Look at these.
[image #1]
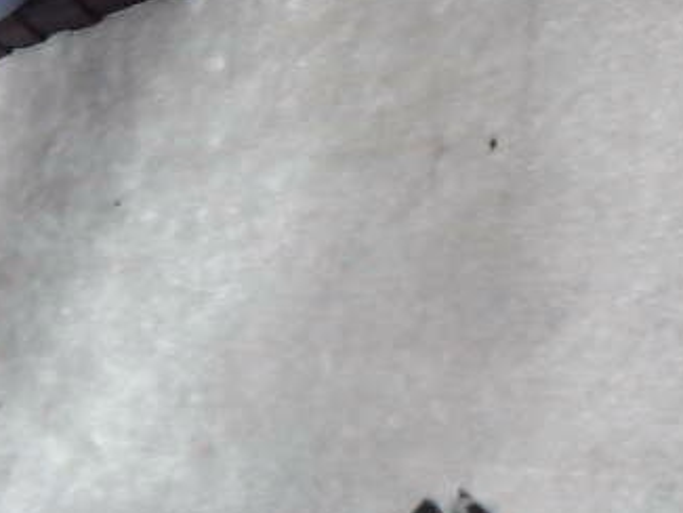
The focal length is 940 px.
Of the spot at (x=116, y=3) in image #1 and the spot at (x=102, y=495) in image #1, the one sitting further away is the spot at (x=116, y=3) in image #1.
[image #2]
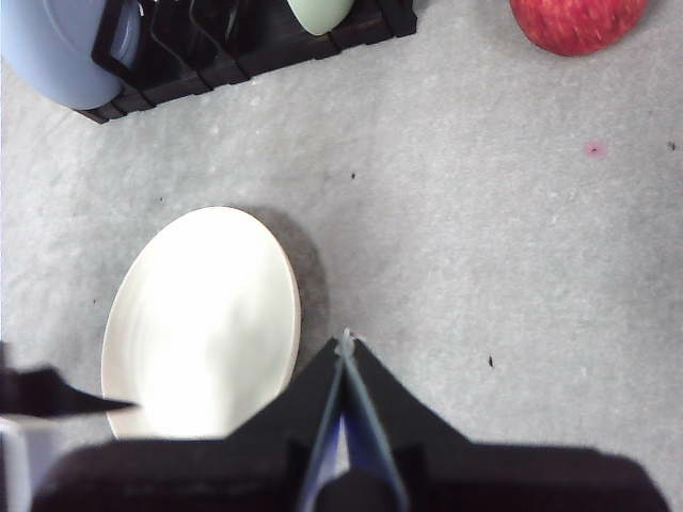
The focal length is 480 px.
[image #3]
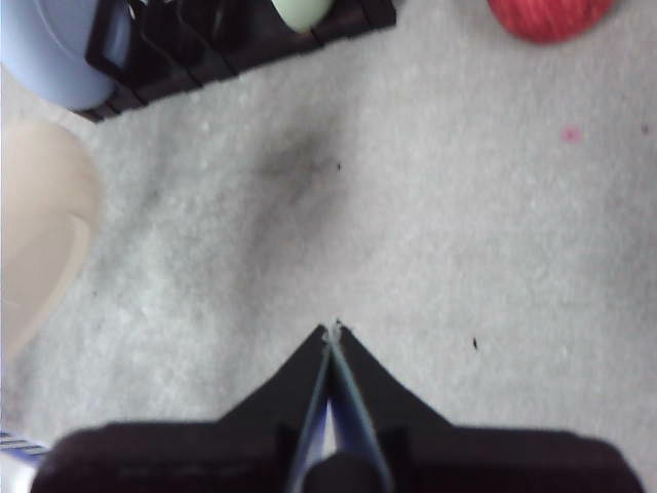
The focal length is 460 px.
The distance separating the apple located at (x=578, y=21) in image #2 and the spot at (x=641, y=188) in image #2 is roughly 94 mm.
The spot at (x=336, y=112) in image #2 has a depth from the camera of 384 mm.
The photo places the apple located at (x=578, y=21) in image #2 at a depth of 254 mm.
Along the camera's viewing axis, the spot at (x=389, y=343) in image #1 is 357 mm out.
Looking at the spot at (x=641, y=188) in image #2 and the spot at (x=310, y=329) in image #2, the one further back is the spot at (x=310, y=329) in image #2.
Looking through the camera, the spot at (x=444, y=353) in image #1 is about 340 mm away.
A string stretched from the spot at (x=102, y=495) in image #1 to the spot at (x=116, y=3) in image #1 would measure 261 mm.
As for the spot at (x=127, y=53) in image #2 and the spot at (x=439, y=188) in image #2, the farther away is the spot at (x=127, y=53) in image #2.
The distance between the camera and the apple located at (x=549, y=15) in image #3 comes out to 257 mm.
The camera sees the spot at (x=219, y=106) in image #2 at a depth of 463 mm.
